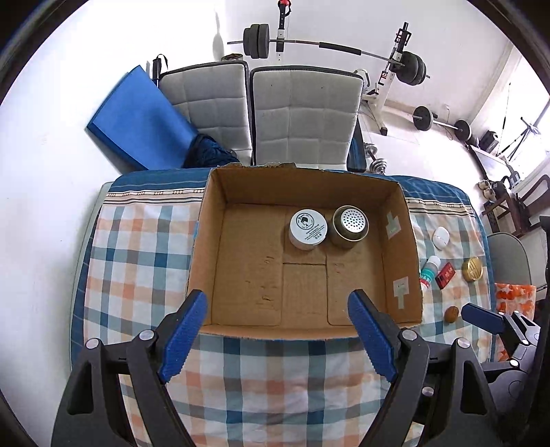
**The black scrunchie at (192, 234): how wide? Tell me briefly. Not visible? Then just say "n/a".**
n/a

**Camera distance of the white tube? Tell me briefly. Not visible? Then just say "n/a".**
Seen from the camera, the white tube lies at a depth of 14.1 in.

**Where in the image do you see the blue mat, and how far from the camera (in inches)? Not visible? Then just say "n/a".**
(138, 117), 20.3 in

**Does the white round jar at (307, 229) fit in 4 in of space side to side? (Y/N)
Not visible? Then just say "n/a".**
Y

